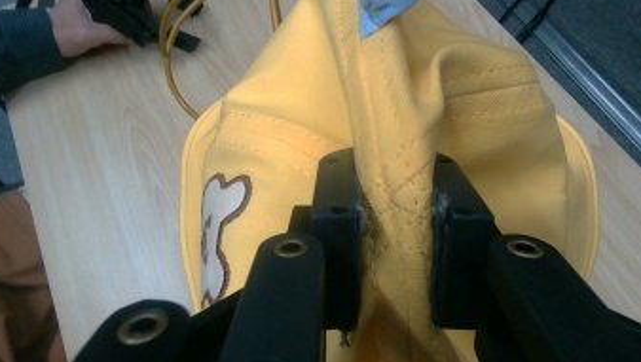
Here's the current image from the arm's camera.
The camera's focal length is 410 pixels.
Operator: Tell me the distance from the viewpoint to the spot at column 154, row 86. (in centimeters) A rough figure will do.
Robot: 51 centimeters
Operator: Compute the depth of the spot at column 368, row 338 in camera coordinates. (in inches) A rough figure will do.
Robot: 3 inches
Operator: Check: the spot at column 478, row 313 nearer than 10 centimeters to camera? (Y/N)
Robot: Y
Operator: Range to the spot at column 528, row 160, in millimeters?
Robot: 141 millimeters
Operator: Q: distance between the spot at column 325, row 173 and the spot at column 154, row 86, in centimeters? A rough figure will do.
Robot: 48 centimeters
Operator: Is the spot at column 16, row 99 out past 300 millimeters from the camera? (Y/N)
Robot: Y
